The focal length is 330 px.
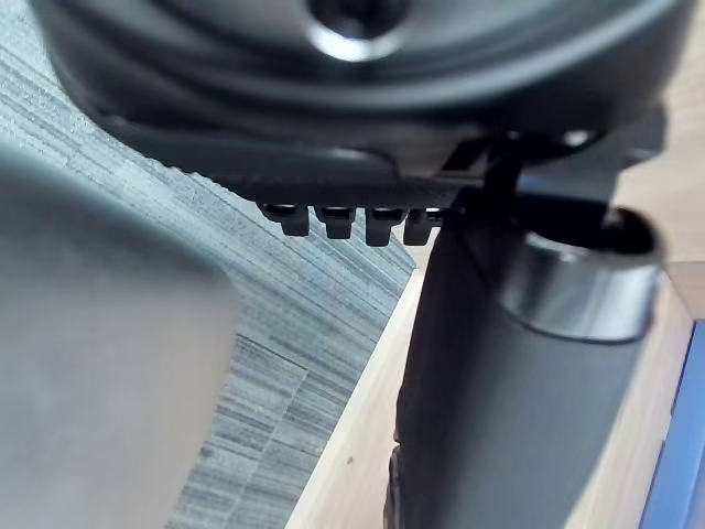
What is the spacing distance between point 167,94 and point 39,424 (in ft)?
0.237

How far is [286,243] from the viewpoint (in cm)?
62.3

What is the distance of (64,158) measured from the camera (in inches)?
18.04

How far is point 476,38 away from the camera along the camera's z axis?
1.44 inches

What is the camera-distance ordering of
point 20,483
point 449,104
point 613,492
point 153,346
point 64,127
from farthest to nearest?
point 64,127 > point 613,492 > point 153,346 > point 20,483 > point 449,104

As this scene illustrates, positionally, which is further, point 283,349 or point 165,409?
point 283,349

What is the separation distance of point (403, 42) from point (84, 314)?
84 mm

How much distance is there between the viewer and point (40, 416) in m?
0.066

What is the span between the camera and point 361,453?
63.4cm

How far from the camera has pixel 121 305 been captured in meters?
0.080

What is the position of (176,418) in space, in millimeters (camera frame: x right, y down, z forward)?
(-55, 40, 94)

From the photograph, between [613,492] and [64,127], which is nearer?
[613,492]

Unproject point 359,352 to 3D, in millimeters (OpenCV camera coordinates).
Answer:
(-16, 155, 705)

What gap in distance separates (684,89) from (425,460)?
1.171 feet

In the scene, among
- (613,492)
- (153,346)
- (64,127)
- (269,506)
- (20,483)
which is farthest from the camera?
(269,506)

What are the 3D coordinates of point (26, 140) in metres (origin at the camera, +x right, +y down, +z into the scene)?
(-0.458, -0.188, 0.433)

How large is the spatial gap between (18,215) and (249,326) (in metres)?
0.552

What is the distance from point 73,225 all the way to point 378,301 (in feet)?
2.177

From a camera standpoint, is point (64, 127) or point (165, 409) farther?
point (64, 127)

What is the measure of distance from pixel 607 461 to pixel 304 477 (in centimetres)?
52.5

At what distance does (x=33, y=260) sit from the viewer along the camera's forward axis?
0.066 meters

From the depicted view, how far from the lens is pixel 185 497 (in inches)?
21.25

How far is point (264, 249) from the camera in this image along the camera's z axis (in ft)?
1.972
